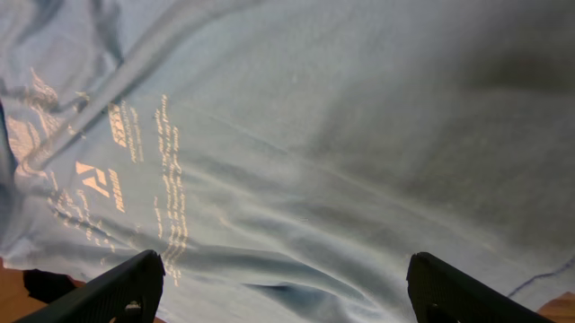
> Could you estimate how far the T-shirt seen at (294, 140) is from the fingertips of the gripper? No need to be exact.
Approximately 4 in.
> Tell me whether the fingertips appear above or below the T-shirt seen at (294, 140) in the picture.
Below.
